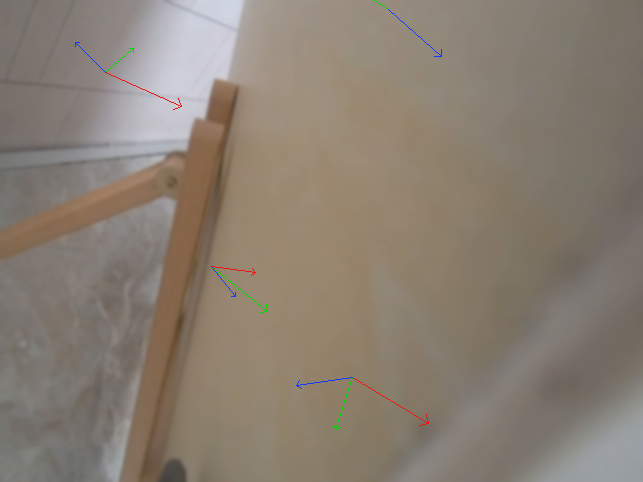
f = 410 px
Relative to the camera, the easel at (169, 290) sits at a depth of 16.7 cm.
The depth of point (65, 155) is 42.0 cm.
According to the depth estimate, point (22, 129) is 36.7 cm from the camera.
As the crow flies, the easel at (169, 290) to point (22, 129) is 34.3 cm.
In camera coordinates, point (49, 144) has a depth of 41.4 cm.
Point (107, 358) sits 33.4 cm from the camera.
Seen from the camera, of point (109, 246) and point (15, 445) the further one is point (109, 246).
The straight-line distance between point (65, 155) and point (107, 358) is 23.7 cm.
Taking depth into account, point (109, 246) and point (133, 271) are 3.6 cm apart.
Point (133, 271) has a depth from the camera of 41.1 cm.
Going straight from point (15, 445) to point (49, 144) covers 31.2 cm.
